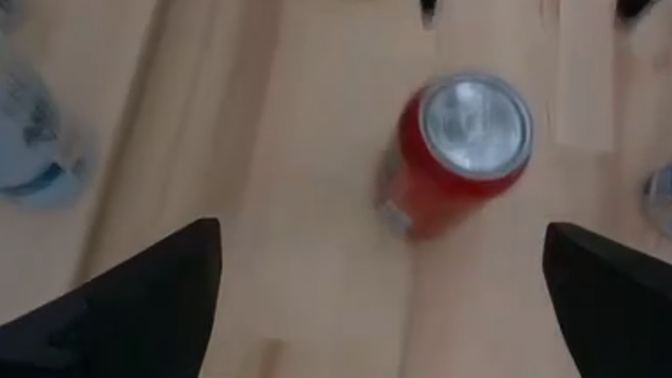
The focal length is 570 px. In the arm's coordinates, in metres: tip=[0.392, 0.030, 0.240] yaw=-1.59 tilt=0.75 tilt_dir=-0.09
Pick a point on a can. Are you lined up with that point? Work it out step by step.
Can: pixel (464, 153)
Going straight down, the gripper lands at: (337, 347)
Gap right in the image ≈ 0.052 m
Gap up in the image ≈ 0.075 m
Image right, in the arm's axes = (cos(yaw), sin(yaw)) = (cos(-1.59), sin(-1.59)) = (-0.019, -1.000)
Image up, in the arm's axes = (-sin(yaw), cos(yaw)) = (1.000, -0.019)
Move = gap right × image right + gap up × image up = 0.052 × (-0.019, -1.000) + 0.075 × (1.000, -0.019) = (0.074, -0.053) m
Goal = tip + move = (0.392, 0.030) + (0.074, -0.053) = (0.466, -0.023) m
Length of the move = √(0.074² + (-0.053)²) = 0.091 m
Lined up (within 0.02 m)? 0.091 ≥ 0.02, so no
